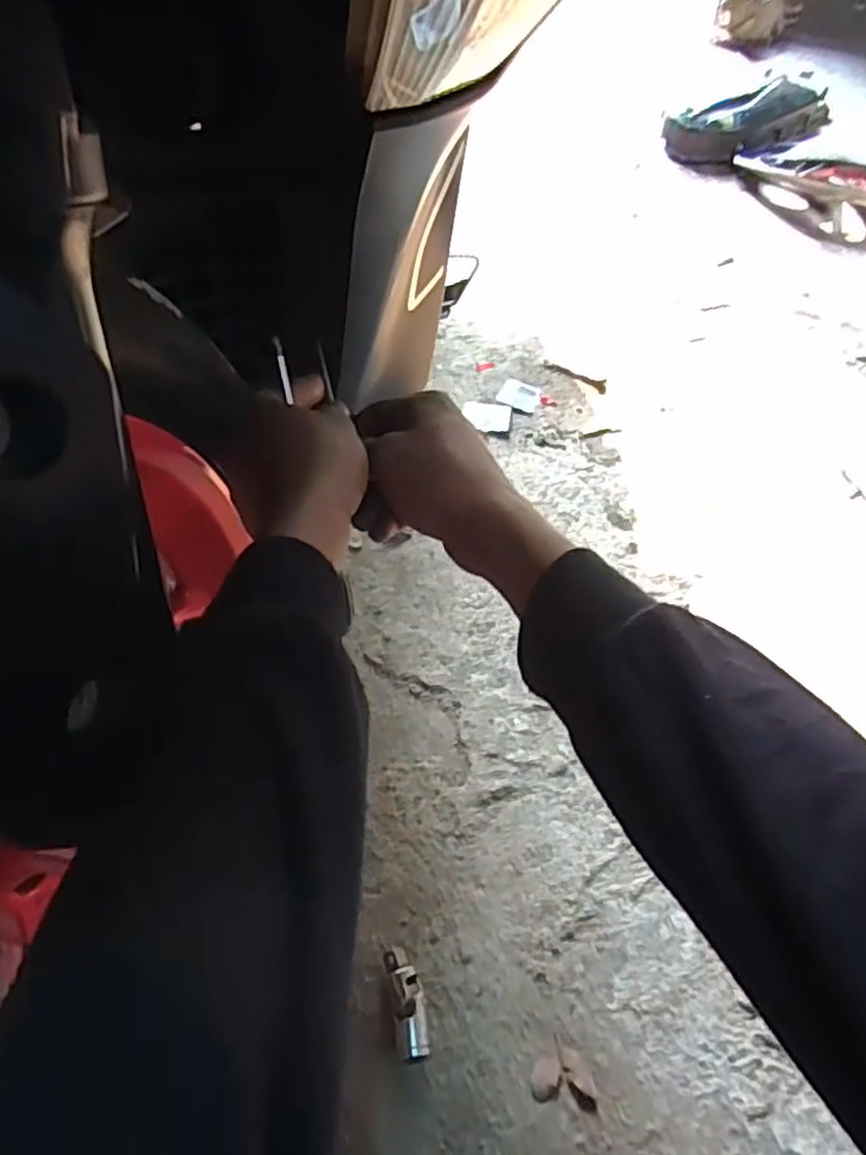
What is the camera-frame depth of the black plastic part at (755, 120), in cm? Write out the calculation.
Edge pixels: (664, 151), (827, 92)
Physical size across the view ≈ 29.9 cm
Size in the image = √((827 − 664)² + (151 − 92)²) = 173 px
Focal length ≈ 720 px
Depth = focal length × physical size / size in the image = 720 × 29.9 / 173 = 124.4 cm
